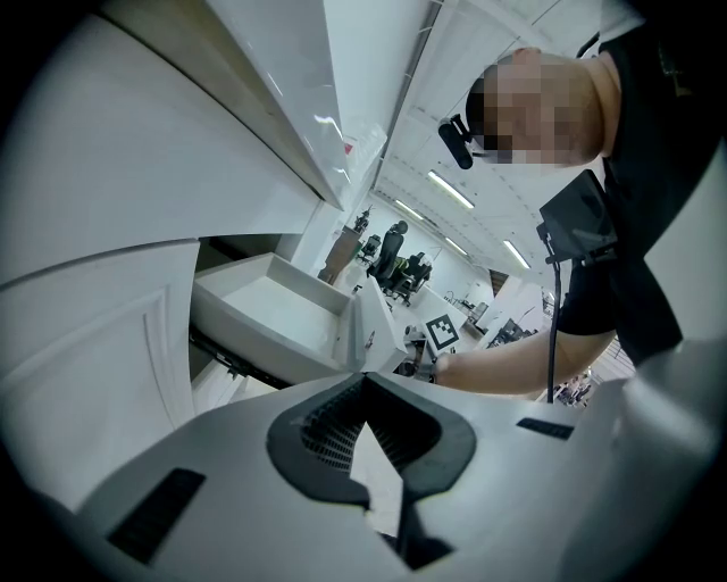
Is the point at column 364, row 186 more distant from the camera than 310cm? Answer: Yes.
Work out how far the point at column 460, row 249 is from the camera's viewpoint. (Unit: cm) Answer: 552.0cm.
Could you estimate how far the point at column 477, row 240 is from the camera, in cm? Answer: 522.3cm.
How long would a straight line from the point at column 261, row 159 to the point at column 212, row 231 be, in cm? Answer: 7.8cm.
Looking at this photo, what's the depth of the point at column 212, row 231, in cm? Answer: 11.4cm.
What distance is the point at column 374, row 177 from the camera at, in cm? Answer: 507.0cm.
